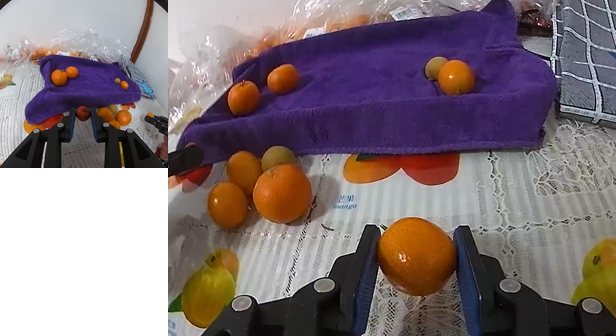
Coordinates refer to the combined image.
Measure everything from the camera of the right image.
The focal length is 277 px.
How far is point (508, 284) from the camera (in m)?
0.078
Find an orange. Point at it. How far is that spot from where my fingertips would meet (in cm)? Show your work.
Where the fingertips would meet: at (419, 238), depth ≈ 12.9 cm
Orange: at (415, 257), depth ≈ 9.6 cm
Forward = object depth - fingertip depth = 9.6 - 12.9 = -3.3 cm
Right of the fingertips ≈ -0.2 cm
Down from the fingertips ≈ -0.2 cm
Straight-line distance = √(forward² + right² + down²) = √((-3.3)² + (-0.2)² + (-0.2)²) = 3.3 cm
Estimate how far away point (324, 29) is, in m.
0.388
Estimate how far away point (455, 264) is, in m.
0.103
